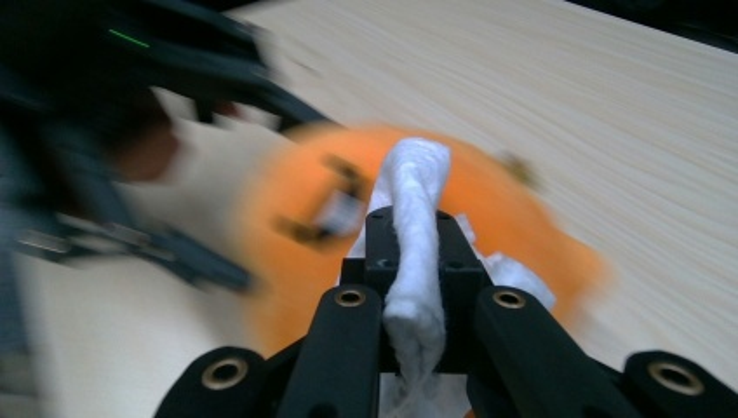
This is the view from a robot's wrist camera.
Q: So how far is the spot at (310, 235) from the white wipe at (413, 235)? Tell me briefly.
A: Looks like 33 mm.
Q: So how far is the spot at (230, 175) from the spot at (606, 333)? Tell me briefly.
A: Looks like 248 mm.
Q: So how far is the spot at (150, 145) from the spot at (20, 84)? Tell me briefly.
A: Looks like 52 mm.
